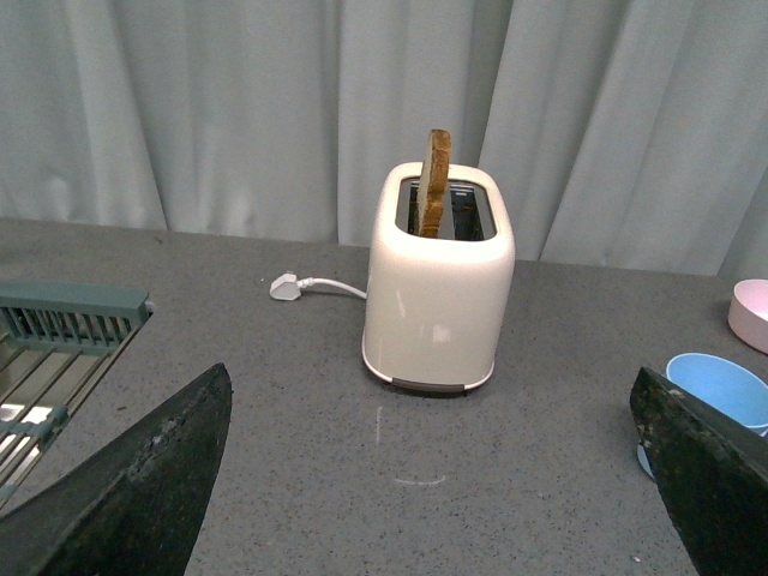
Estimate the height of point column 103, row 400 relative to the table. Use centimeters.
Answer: Its height is 0.0 centimetres.
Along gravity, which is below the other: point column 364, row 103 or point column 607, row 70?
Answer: Point column 364, row 103 is lower.
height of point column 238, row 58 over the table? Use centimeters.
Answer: Its height is 25.4 centimetres.
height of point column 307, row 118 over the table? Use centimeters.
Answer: Its height is 18.5 centimetres.
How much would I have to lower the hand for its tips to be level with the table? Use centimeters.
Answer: The drop is 27.8 centimetres.
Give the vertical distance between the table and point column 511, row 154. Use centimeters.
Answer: Its height is 16.0 centimetres.
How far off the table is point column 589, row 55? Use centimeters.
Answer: It's 28.3 centimetres up.
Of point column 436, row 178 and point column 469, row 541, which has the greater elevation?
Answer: It's point column 436, row 178.
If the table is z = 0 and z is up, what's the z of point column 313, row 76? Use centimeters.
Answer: Its height is 23.8 centimetres.
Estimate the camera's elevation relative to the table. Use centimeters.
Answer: The camera is at 34.9 centimetres.
